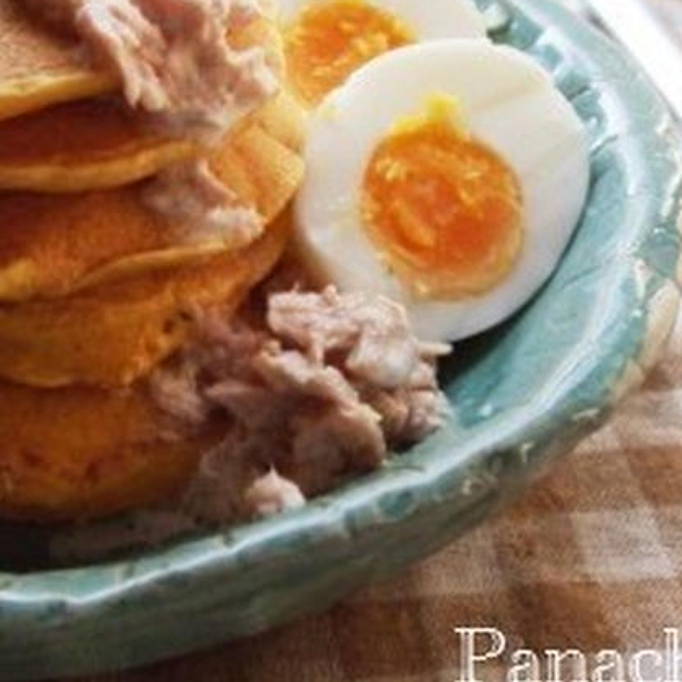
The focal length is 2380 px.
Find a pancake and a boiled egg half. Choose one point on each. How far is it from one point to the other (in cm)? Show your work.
Pancake: at (28, 323), depth ≈ 33.4 cm
Boiled egg half: at (443, 184), depth ≈ 37.3 cm
Gap in the image plane ≈ 6.5 cm
Depth gap = 37.3 − 33.4 = 3.9 cm
Distance = √(gap in the image plane² + depth gap²) = √(6.5² + 3.9²) = 7.6 cm
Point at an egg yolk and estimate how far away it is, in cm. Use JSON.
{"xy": [441, 205], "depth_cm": 37.1}
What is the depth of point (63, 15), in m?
0.332
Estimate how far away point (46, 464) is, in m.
0.342
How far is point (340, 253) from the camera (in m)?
0.363
